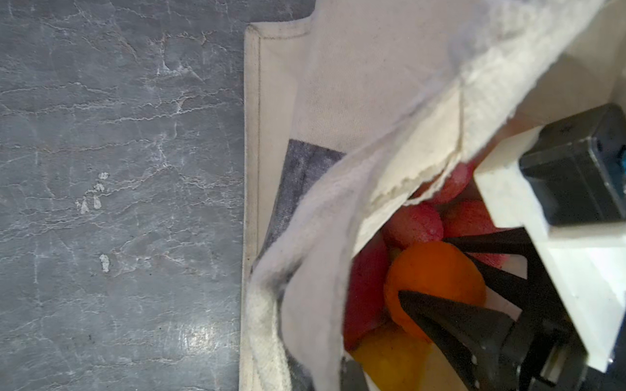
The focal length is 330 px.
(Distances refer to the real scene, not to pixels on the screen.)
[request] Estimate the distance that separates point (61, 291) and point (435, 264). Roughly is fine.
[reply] The straight-line distance between point (61, 291) and point (435, 264) is 301mm.
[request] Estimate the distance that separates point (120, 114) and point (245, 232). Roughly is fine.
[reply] The straight-line distance between point (120, 114) and point (245, 232) is 137mm.
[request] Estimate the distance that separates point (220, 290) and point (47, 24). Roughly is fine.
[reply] The straight-line distance between point (220, 290) and point (47, 24) is 242mm.
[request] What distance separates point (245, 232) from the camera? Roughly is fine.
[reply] Measured from the camera, point (245, 232) is 301mm away.
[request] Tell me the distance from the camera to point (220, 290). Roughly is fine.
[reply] Along the camera's viewing axis, point (220, 290) is 302mm out.
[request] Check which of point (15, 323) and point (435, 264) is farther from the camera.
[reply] For point (15, 323) versus point (435, 264), the deeper object is point (15, 323).
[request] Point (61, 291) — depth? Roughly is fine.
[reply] Point (61, 291) is at a depth of 284mm.
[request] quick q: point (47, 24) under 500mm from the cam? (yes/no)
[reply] yes
